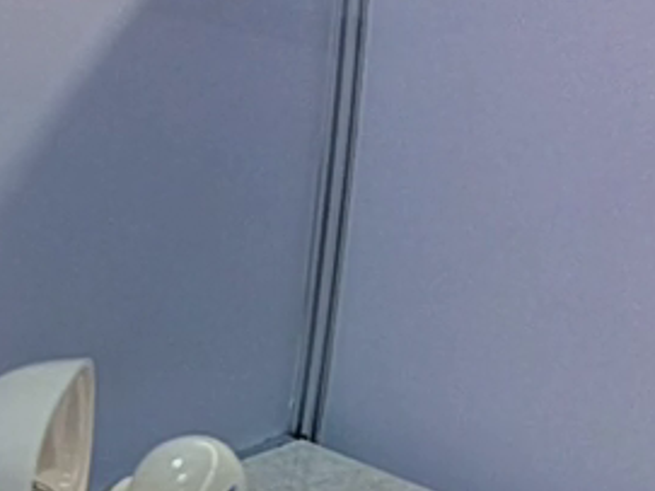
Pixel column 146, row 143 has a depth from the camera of 77.5 centimetres.
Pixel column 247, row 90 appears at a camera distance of 88.2 centimetres.
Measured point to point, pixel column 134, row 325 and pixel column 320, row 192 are 32.4 centimetres apart.
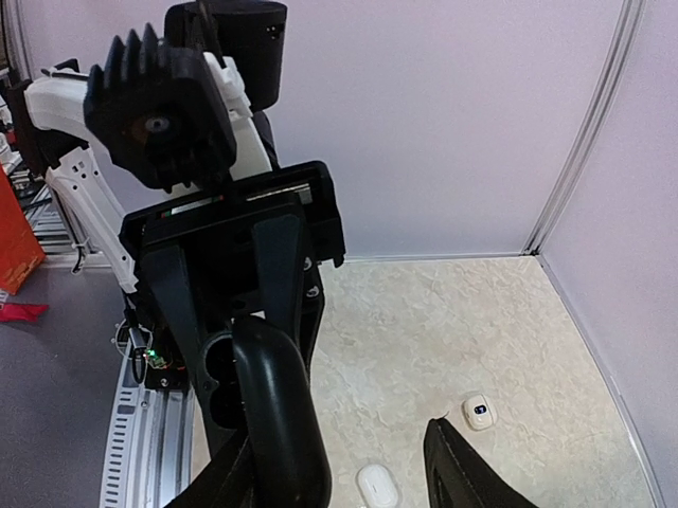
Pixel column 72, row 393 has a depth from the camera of 42.3 centimetres.
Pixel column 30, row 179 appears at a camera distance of 81.3 centimetres.
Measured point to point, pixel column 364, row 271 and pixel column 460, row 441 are 60.3 centimetres apart.
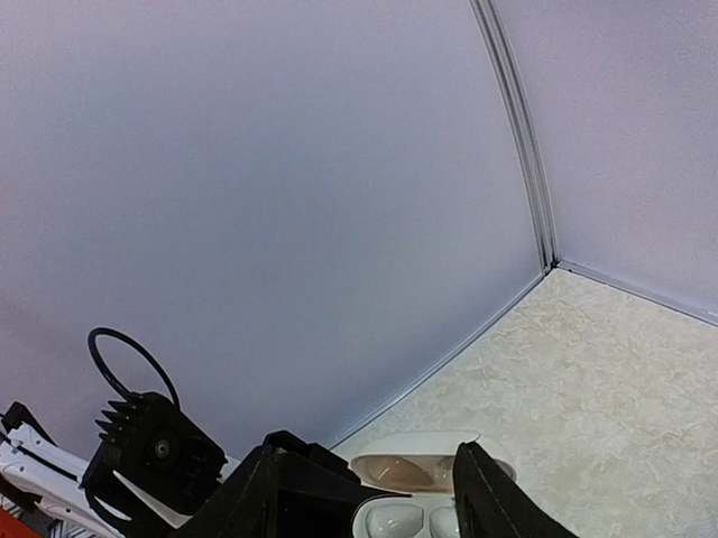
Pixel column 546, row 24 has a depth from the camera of 46.2 centimetres.
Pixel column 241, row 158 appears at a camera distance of 43.8 centimetres.
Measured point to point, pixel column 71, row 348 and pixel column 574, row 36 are 82.6 centimetres apart.
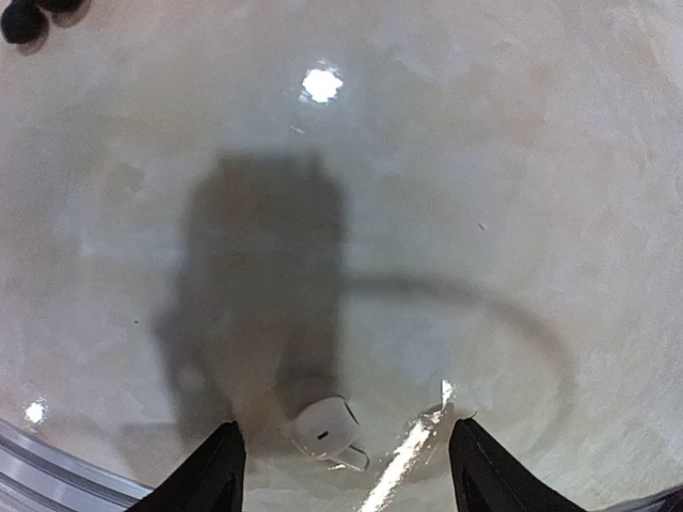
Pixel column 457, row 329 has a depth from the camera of 9.5 centimetres.
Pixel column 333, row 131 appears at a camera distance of 7.9 centimetres.
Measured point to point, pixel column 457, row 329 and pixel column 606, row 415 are 10.1 centimetres apart.
